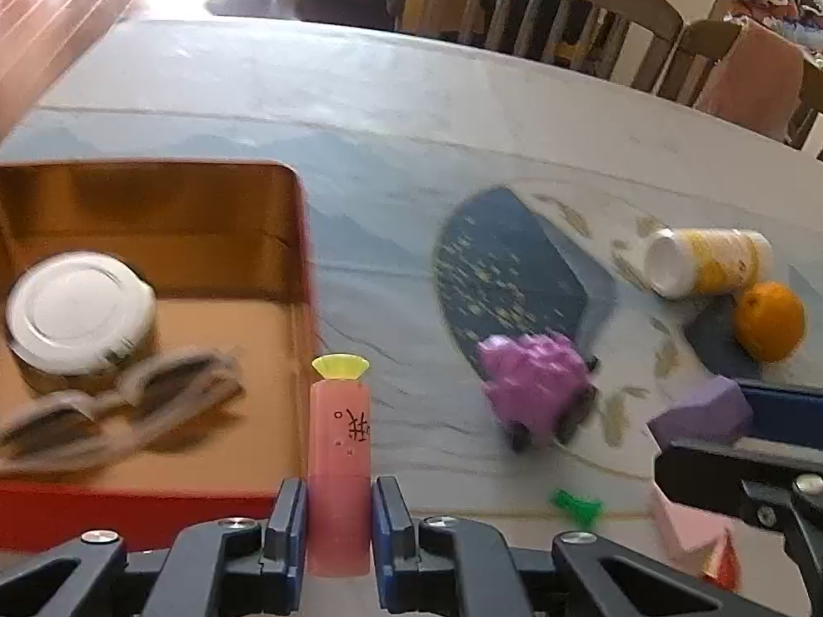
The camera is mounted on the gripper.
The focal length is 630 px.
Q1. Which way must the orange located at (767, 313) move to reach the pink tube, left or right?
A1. Left

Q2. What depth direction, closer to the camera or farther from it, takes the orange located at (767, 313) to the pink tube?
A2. Closer

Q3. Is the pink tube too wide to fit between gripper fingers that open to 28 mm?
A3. No

